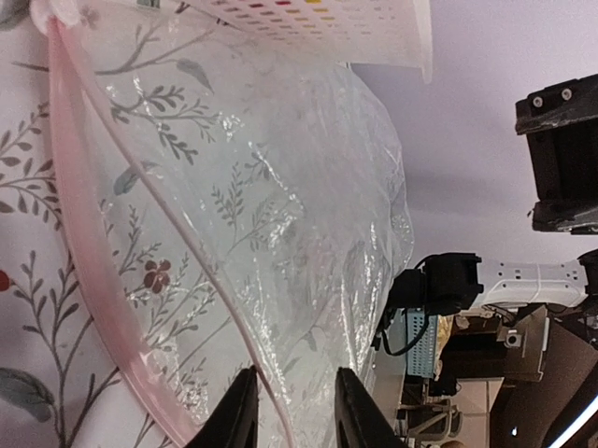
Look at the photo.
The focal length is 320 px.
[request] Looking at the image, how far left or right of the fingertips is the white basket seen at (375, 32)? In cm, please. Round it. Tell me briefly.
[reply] Should be 4 centimeters right.
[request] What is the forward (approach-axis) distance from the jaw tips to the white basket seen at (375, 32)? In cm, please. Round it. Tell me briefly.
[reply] 11 centimeters along the approach axis.
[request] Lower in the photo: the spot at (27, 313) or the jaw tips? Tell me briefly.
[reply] In the photo, the jaw tips appear lower than the spot at (27, 313).
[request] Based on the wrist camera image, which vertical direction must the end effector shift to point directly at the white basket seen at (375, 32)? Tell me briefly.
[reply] Should be up.
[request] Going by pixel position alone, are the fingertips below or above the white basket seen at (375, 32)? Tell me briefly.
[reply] In the photo, the fingertips are below the white basket seen at (375, 32).
